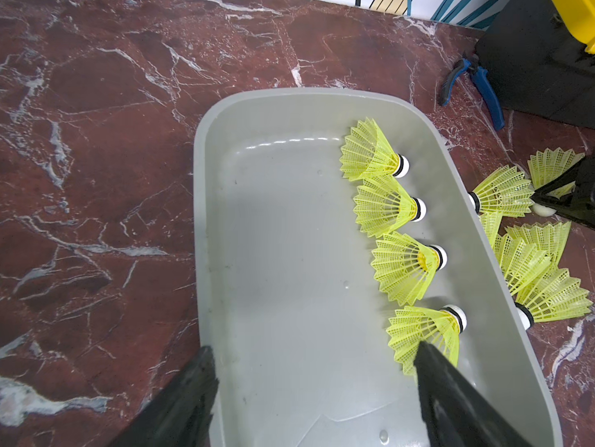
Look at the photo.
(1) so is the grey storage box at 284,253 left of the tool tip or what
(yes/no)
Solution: yes
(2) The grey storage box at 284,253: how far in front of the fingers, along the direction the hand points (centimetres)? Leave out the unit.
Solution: 15.6
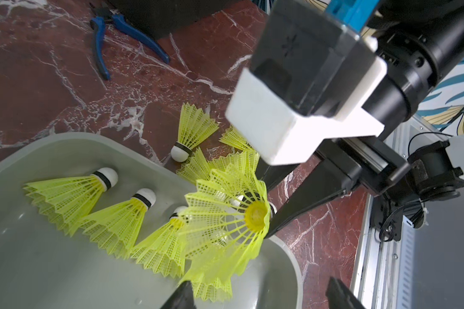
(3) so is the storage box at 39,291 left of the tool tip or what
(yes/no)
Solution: yes
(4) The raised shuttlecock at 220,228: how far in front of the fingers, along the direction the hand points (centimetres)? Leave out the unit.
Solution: 4.8
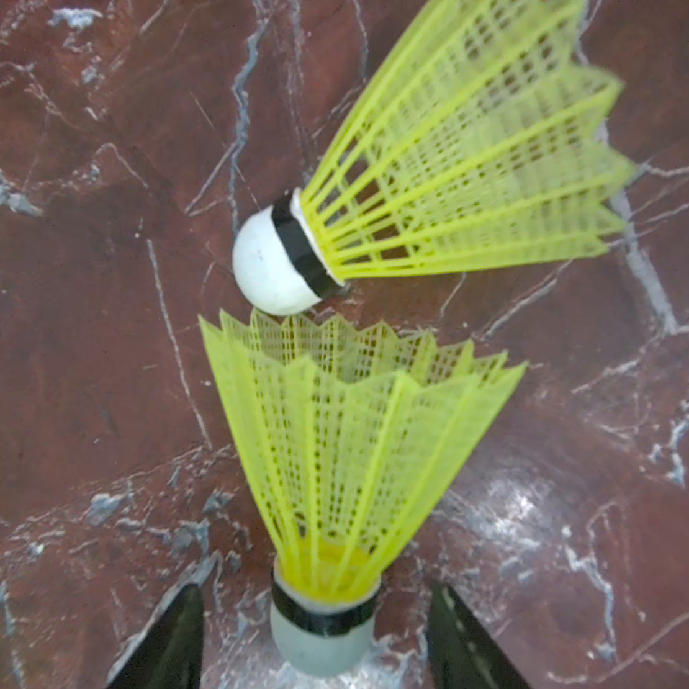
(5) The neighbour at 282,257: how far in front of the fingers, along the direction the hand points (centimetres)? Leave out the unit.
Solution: 3.6
